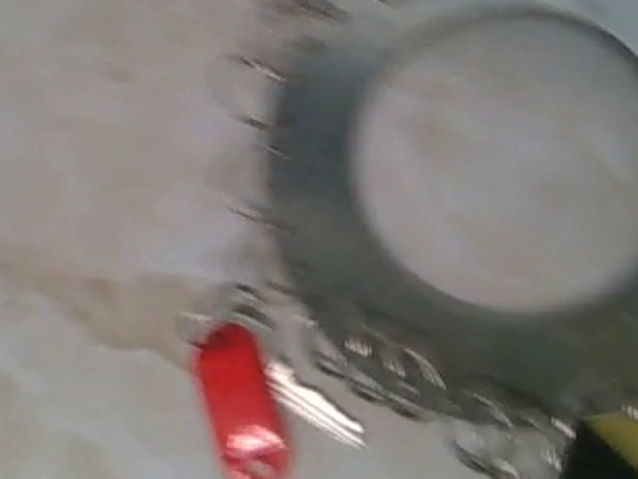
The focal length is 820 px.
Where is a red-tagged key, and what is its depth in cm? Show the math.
Pixel: (228, 364)
Endpoints: (208, 419), (274, 400)
Size in the image = √((274 - 208)² + (419 - 400)²) = 69 px
Real size ≈ 2.1 cm
Distance = focal length × real size / size in the image = 820 × 2.1 / 69 = 25.0 cm
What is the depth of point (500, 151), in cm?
22.4
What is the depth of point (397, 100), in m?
0.236
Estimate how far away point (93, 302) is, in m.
0.260
